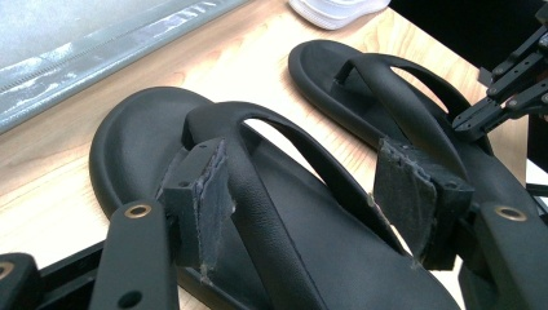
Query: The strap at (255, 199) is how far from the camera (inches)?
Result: 5.7
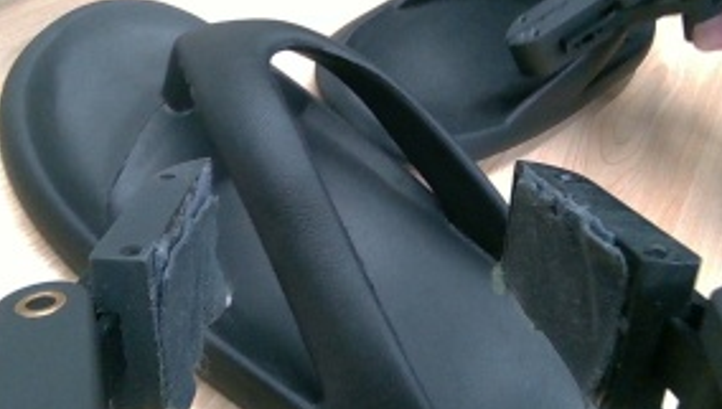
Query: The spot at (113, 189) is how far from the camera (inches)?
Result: 6.9
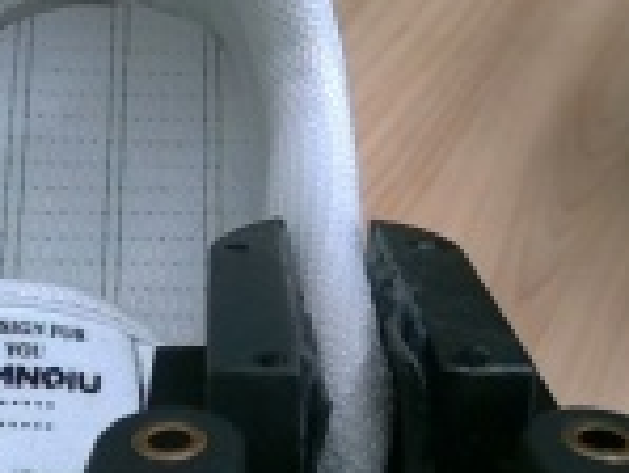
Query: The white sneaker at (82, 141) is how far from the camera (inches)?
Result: 6.5
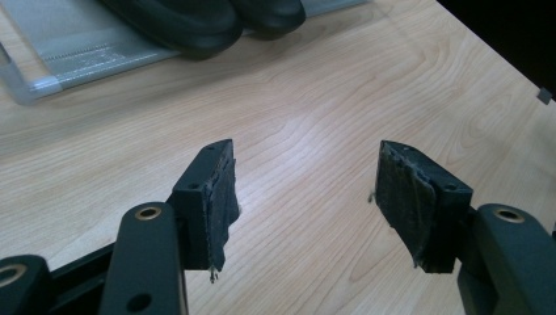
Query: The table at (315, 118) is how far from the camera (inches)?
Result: 10.8
